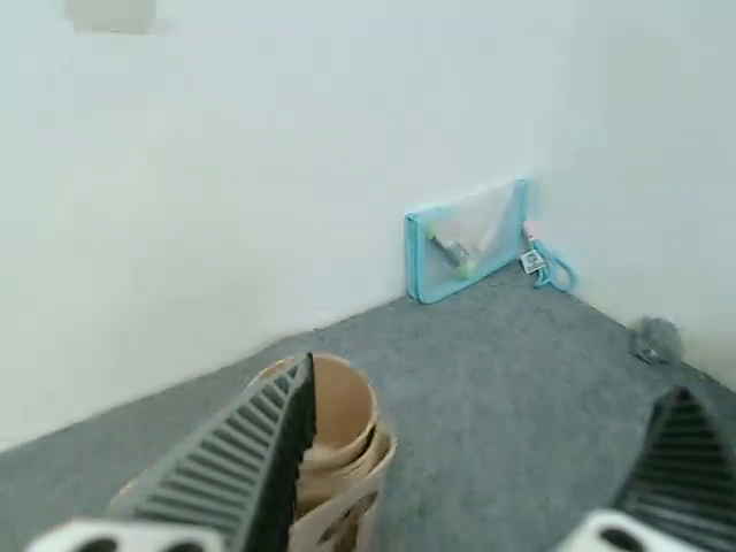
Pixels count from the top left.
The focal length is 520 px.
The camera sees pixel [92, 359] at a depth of 399 millimetres.
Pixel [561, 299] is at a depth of 558 millimetres.
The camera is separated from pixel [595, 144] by 545 millimetres.
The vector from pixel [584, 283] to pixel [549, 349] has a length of 135 millimetres.
